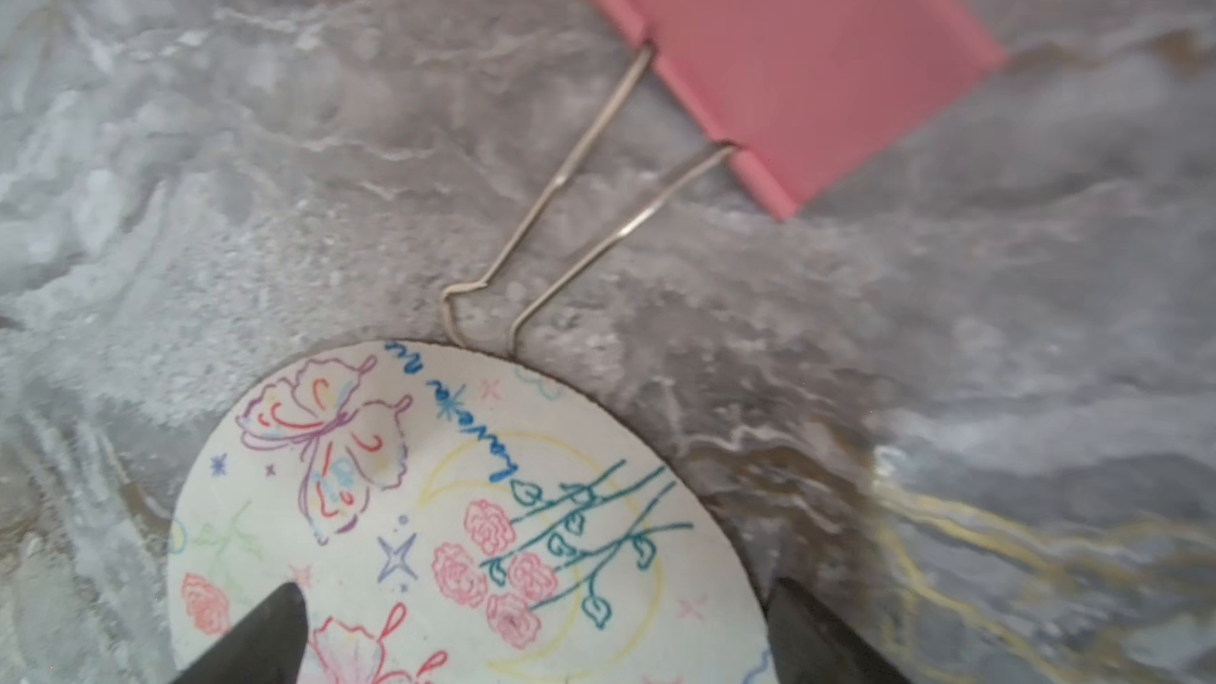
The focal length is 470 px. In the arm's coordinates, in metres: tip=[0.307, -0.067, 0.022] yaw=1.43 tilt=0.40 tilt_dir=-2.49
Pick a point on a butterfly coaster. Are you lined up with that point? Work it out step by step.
Butterfly coaster: pixel (477, 547)
Where the gripper would land: (562, 571)
Offset right in the image ≈ -0.021 m
Offset up in the image ≈ 0.002 m
Image right, in the arm's axes = (cos(yaw), sin(yaw)) = (cos(1.43), sin(1.43)) = (0.140, 0.990)
Image up, in the arm's axes = (-sin(yaw), cos(yaw)) = (-0.990, 0.140)
Move = offset right · image right + offset up · image up = -0.021 · (0.140, 0.990) + 0.002 · (-0.990, 0.140) = (-0.005, -0.021) m
Target = tip + move = (0.307, -0.067) + (-0.005, -0.021) = (0.302, -0.088) m
Length of the move = √((-0.005)² + (-0.021)²) = 0.022 m
Lined up (within 0.02 m)? 0.022 ≥ 0.02, so no
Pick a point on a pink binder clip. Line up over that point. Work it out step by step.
Pink binder clip: pixel (798, 57)
Where the gripper would land: (562, 571)
Offset right in the image ≈ 0.037 m
Offset up in the image ≈ 0.093 m
Image right, in the arm's axes = (cos(yaw), sin(yaw)) = (cos(1.43), sin(1.43)) = (0.140, 0.990)
Image up, in the arm's axes = (-sin(yaw), cos(yaw)) = (-0.990, 0.140)
Move = offset right · image right + offset up · image up = 0.037 · (0.140, 0.990) + 0.093 · (-0.990, 0.140) = (-0.087, 0.050) m
Target = tip + move = (0.307, -0.067) + (-0.087, 0.050) = (0.220, -0.017) m
Length of the move = √((-0.087)² + 0.050²) = 0.100 m
Lined up to begin with (within 0.02 m)? 0.100 ≥ 0.02, so no
